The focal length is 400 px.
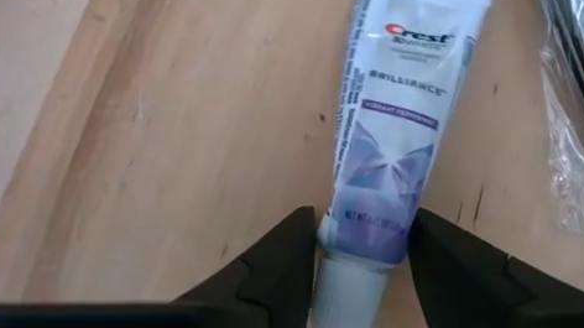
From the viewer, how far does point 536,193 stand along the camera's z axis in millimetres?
106

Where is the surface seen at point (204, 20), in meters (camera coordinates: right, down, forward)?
(-0.024, -0.041, 0.115)

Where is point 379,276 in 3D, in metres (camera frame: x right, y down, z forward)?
(0.022, 0.028, 0.097)

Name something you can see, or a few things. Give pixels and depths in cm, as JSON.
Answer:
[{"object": "white cap", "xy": [347, 296], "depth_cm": 9.7}]

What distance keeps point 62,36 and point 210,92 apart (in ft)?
0.149

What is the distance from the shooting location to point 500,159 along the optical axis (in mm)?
107

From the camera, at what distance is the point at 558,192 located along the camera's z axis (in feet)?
0.345

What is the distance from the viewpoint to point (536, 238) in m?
0.105

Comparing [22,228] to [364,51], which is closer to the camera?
[364,51]

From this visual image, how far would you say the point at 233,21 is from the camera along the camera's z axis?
0.374 feet

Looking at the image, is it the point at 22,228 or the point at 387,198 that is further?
the point at 22,228

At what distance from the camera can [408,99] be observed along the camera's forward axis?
0.296ft

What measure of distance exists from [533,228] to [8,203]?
0.146 m

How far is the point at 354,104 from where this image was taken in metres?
0.093

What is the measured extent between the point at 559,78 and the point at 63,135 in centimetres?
14.0

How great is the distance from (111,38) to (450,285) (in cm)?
10.8

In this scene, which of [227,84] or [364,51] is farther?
[227,84]

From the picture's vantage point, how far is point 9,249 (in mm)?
118
